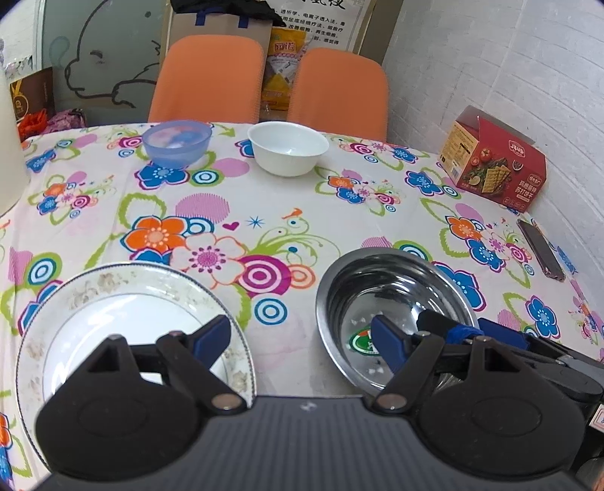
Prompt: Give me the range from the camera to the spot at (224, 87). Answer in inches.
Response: Approximately 29.7 in

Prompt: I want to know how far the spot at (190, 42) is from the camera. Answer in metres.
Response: Approximately 0.665 m

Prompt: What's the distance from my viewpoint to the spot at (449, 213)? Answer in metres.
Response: Approximately 0.430 m

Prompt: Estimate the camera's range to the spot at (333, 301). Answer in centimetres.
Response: Approximately 22.3 cm

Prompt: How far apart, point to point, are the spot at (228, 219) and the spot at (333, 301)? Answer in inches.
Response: Approximately 6.1 in

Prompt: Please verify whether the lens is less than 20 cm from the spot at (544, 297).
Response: No

